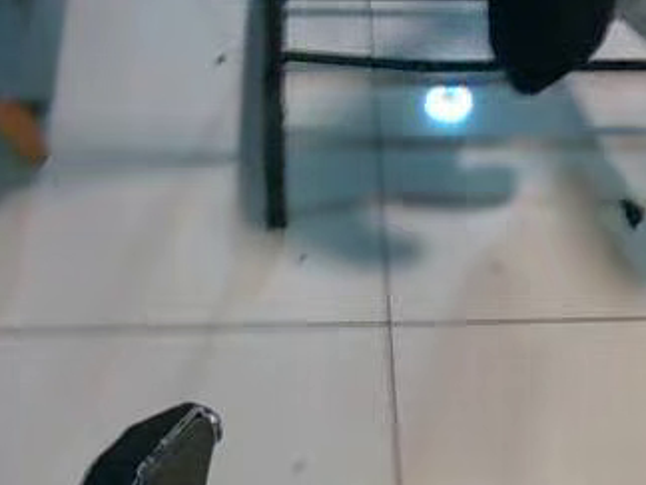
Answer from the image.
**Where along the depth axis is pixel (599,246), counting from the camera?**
approx. 96.0 cm

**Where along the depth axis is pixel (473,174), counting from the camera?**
approx. 102.5 cm

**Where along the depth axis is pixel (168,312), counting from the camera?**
approx. 91.7 cm

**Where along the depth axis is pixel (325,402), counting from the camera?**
approx. 85.6 cm

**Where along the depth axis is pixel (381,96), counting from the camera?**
approx. 110.5 cm

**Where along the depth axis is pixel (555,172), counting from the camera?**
approx. 102.8 cm

